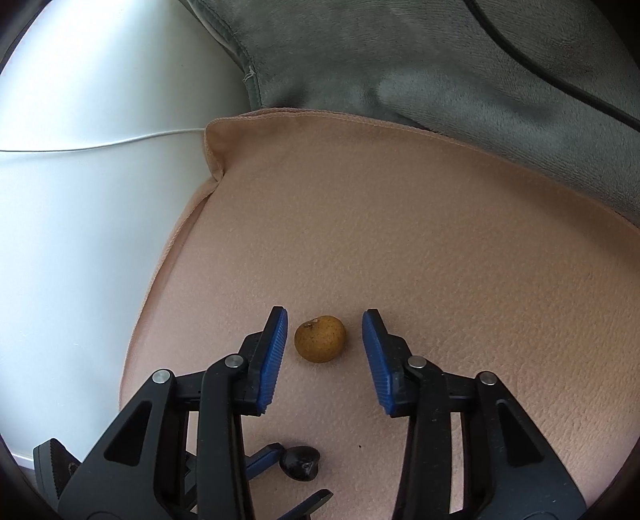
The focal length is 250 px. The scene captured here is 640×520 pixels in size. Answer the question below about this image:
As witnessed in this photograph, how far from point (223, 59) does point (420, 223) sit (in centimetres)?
22.7

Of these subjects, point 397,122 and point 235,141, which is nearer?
point 397,122

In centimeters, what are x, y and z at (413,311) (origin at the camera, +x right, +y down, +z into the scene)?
(4.7, 3.0, 11.8)

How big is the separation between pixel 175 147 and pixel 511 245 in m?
0.262

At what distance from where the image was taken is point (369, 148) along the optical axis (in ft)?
0.512

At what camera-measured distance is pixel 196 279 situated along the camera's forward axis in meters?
0.192

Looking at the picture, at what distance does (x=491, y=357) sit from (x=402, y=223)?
0.290ft

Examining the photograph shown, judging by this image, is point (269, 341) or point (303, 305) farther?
point (303, 305)

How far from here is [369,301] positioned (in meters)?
0.130

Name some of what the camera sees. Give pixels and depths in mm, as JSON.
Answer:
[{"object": "tan fruit", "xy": [320, 338], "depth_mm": 115}]

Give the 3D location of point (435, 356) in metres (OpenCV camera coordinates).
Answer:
(0.056, 0.052, 0.106)

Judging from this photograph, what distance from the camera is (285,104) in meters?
0.175

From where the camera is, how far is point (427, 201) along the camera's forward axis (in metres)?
0.132

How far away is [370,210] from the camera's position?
5.73 inches

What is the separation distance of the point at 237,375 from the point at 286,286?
87 millimetres

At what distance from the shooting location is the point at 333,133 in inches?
6.51

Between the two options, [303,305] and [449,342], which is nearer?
[449,342]

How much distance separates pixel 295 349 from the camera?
0.138 m
